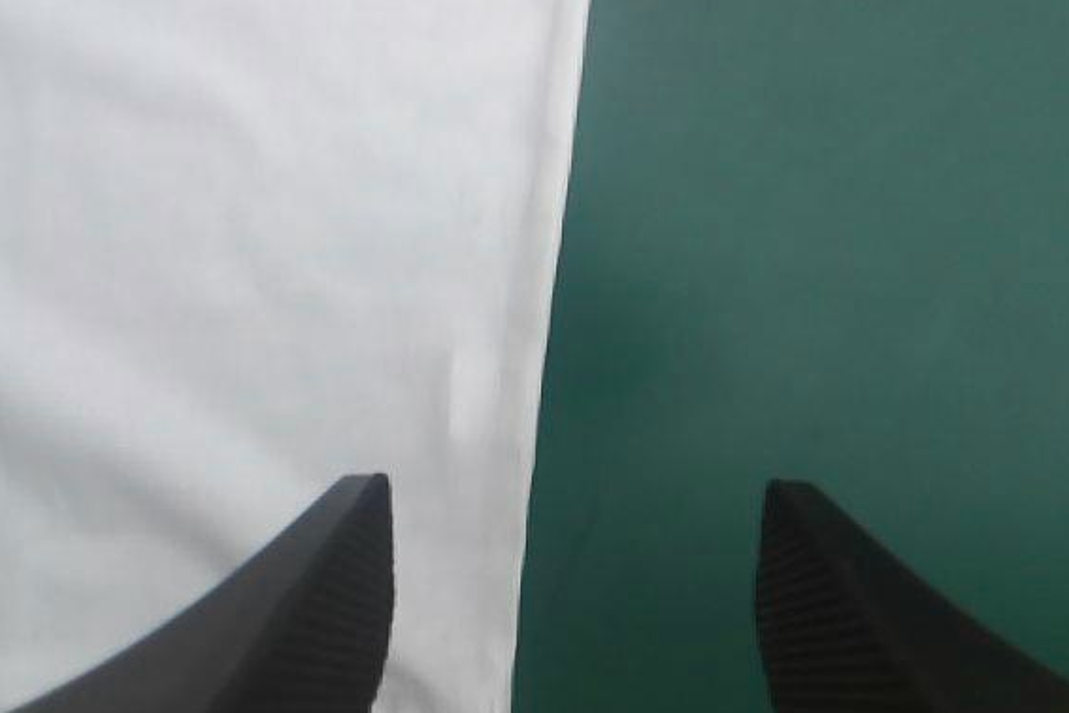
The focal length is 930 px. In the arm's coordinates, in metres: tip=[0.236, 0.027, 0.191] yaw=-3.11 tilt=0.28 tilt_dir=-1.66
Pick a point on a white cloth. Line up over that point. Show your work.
White cloth: at (268, 121)
Going straight down, the gripper lands at: (554, 390)
Offset right in the picture ≈ -0.068 m
Offset up in the picture ≈ 0.064 m
Picture right, in the arm's axes = (cos(yaw), sin(yaw)) = (cos(-3.11), sin(-3.11)) = (-1.000, -0.032)
Picture up, in the arm's axes = (-sin(yaw), cos(yaw)) = (0.032, -1.000)
Move = offset right · picture right + offset up · picture up = -0.068 · (-1.000, -0.032) + 0.064 · (0.032, -1.000) = (0.070, -0.062) m
New position = tip + move = (0.236, 0.027) + (0.070, -0.062) = (0.306, -0.035) m
Distance to move = √(0.070² + (-0.062)²) = 0.094 m
Lined up before moving (within 0.02 m)? 0.094 ≥ 0.02, so no
